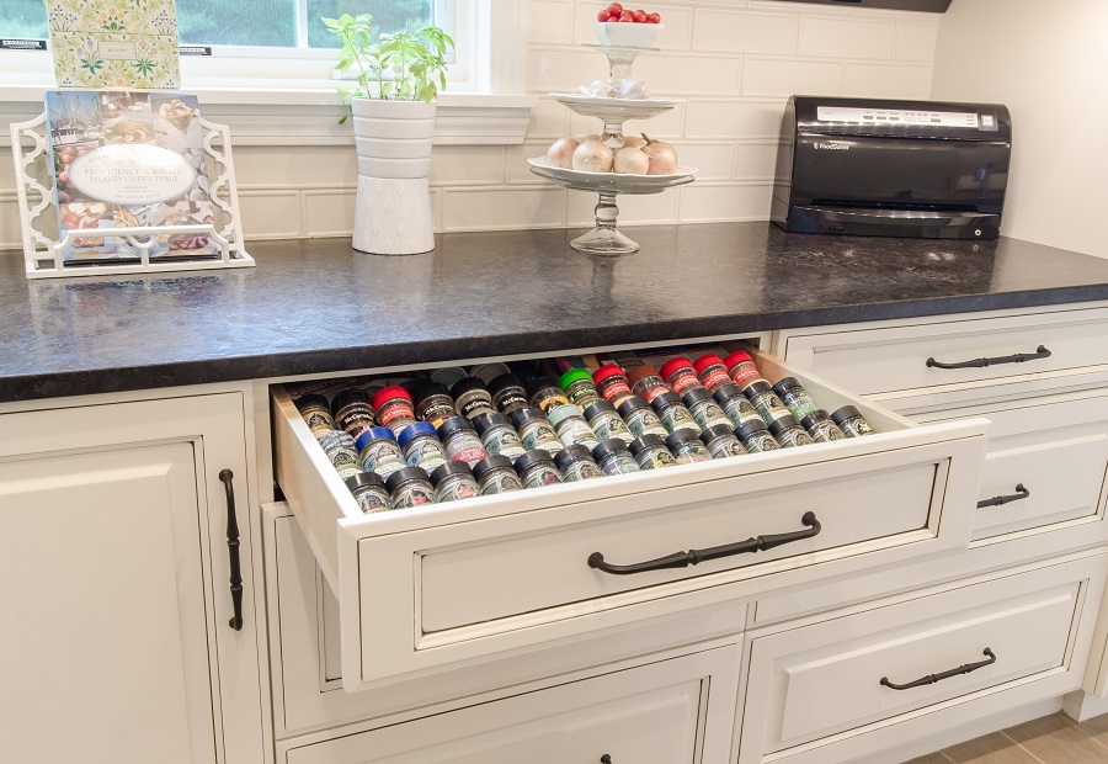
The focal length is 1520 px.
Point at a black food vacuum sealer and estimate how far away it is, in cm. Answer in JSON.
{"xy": [891, 168], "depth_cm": 285.6}
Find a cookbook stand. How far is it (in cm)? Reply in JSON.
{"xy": [134, 237], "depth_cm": 231.0}
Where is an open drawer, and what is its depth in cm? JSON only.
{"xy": [622, 519], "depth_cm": 185.4}
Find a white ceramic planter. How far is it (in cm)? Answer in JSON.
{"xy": [393, 176], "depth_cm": 249.4}
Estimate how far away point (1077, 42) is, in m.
2.81
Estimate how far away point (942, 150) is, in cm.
286.6
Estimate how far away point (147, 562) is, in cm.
198.2
